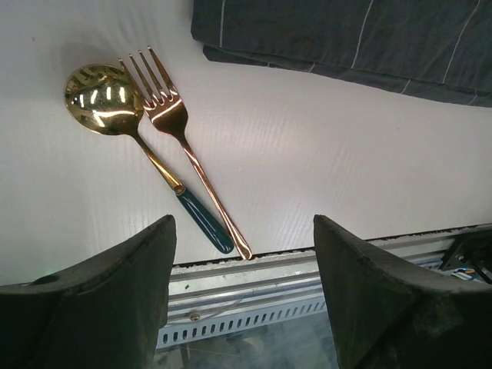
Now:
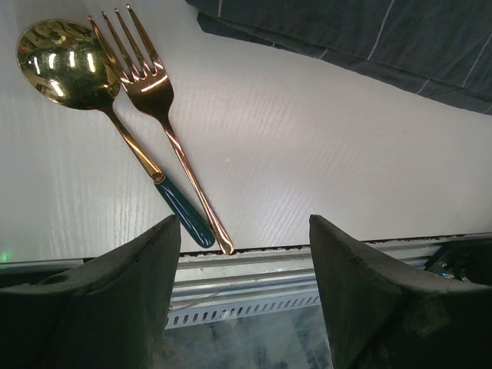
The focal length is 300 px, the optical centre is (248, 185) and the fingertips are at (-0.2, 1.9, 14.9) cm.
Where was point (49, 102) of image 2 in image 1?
[86, 131]
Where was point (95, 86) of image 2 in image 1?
[124, 114]
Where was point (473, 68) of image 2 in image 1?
[450, 66]
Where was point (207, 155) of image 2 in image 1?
[221, 167]
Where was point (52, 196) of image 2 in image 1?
[89, 213]
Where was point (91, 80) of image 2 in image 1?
[121, 109]
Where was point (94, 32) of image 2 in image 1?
[123, 70]
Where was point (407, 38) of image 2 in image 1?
[383, 46]
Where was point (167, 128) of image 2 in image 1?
[185, 145]
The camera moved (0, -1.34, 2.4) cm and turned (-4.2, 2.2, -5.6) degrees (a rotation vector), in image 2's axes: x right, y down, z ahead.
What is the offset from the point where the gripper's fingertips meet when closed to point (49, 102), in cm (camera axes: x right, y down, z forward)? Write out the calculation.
In image 1: (86, 131)
Lens distortion: small
Without the rotation = (86, 131) rotated by (4.2, -2.2, 5.6) degrees = (75, 90)
Shift in x = 75 - 49 = 26 px
Pixels from centre = 75 - 248 = -173 px
Depth = (focal length * move right - pixels from centre * move ahead) / shift = (300 * 0 - (-173) * 2.4) / 26 = (0 - (-415.2)) / 26 = 415.2 / 26 = 16.0 cm
Right of the camera = (x - centre x) * depth / focal length = (49 - 248) * 16.0 / 300 = -10.6 cm
Down from the camera = (y - centre y) * depth / focal length = (102 - 185) * 16.0 / 300 = -4.4 cm
Offset = (right, down, depth) - fingertips = (-10.6, -4.4, 16.0) - (-0.2, 1.9, 14.9) = (-10.4, -6.3, 1.1) cm
Between the fingers? no
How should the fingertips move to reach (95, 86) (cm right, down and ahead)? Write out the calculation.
In image 1: (124, 114)
Lens distortion: small
Without the rotation = (124, 114) rotated by (4.2, -2.2, 5.6) degrees = (116, 76)
Shift in x = 116 - 95 = 21 px
Pixels from centre = 116 - 248 = -132 px
Depth = (focal length * move right - pixels from centre * move ahead) / shift = (300 * 0 - (-132) * 2.4) / 21 = (0 - (-316.8)) / 21 = 316.8 / 21 = 15.1 cm
Right of the camera = (x - centre x) * depth / focal length = (95 - 248) * 15.1 / 300 = -7.7 cm
Down from the camera = (y - centre y) * depth / focal length = (86 - 185) * 15.1 / 300 = -5.0 cm
Offset = (right, down, depth) - fingertips = (-7.7, -5.0, 15.1) - (-0.2, 1.9, 14.9) = (-7.5, -6.9, 0.2) cm
Between the fingers? no
